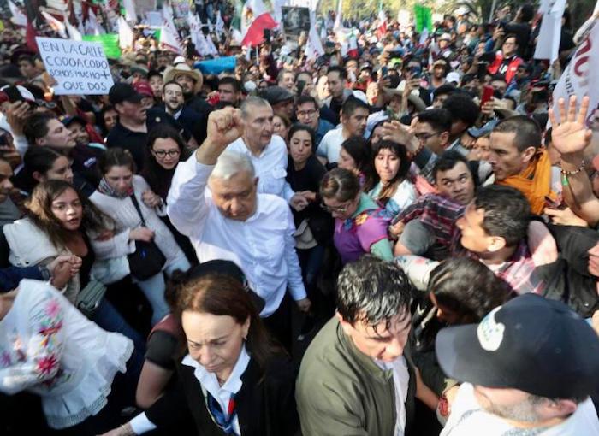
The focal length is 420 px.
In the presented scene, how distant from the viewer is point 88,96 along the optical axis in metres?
6.59

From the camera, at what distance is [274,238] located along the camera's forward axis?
2605 mm

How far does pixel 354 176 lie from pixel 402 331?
1491 millimetres

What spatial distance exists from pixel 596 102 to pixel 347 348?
2.74 metres

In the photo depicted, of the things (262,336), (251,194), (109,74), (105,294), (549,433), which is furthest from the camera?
(109,74)

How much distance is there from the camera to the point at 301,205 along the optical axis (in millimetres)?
3387

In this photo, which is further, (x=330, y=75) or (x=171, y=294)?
(x=330, y=75)

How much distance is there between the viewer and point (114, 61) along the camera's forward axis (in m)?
9.23

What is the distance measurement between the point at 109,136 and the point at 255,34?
5.41 metres

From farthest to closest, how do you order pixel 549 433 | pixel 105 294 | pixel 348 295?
pixel 105 294 → pixel 348 295 → pixel 549 433

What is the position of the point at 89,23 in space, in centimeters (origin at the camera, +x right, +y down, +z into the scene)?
(-579, -537, 1159)

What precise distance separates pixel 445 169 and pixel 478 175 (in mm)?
527

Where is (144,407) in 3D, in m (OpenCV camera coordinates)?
(-0.70, 0.85, 1.89)

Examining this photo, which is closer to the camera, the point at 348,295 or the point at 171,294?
the point at 348,295

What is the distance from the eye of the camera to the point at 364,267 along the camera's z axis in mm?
1545

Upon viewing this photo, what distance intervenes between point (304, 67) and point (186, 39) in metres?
4.28

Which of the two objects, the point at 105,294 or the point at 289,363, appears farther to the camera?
the point at 105,294

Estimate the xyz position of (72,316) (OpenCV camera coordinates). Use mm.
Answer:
(-1120, 487, 2072)

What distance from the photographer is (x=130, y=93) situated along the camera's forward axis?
4.20 metres

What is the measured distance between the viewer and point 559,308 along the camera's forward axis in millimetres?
1138

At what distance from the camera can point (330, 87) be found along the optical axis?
6.46 metres

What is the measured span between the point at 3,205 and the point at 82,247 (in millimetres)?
584

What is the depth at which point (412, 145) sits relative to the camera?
328cm
